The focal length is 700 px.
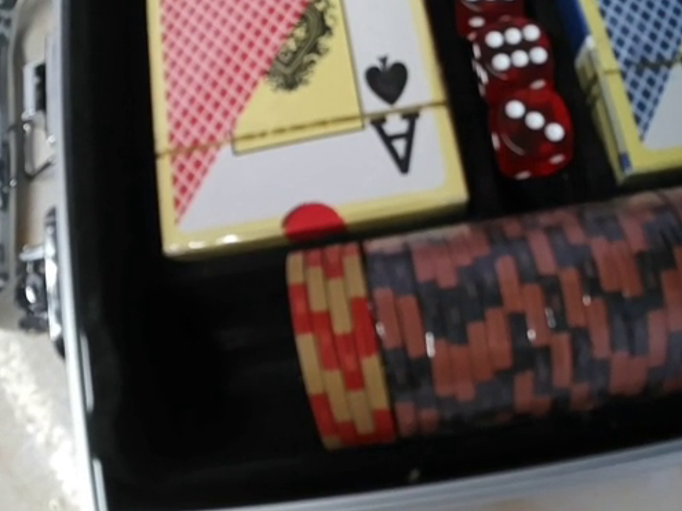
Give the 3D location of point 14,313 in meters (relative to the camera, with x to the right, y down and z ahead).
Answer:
(-0.074, 0.013, 0.149)

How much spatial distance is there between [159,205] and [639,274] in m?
0.098

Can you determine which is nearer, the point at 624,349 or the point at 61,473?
the point at 624,349

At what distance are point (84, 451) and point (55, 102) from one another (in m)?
0.076

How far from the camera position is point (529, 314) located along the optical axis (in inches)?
4.57

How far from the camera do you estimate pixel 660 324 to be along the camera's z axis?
11.4 cm

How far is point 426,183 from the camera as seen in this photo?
14.2 cm

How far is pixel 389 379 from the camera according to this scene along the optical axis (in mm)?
119

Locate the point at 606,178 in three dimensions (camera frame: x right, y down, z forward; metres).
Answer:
(0.057, -0.016, 0.146)

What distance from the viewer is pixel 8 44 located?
0.188m

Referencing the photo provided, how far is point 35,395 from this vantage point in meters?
0.169

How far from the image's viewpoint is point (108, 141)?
149 mm

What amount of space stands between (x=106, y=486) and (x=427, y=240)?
0.078m

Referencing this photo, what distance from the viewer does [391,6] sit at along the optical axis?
15.2 cm

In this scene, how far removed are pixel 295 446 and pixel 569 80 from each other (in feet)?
0.331

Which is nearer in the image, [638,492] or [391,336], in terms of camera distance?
[391,336]

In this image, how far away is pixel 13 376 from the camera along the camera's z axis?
0.171 m

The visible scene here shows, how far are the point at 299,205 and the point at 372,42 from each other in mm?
40

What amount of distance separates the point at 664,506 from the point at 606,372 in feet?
0.176

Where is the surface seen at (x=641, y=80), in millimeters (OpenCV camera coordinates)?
(64, -37, 142)

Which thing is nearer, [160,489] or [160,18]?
[160,489]
